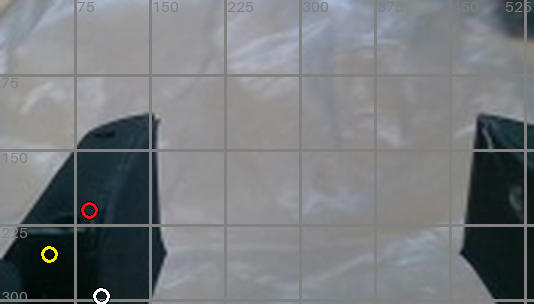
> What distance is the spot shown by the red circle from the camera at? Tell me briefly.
Roughly 7.4 cm.
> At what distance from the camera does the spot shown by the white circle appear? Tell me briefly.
Around 7.3 cm.
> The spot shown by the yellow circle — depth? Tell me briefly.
Close to 7.0 cm.
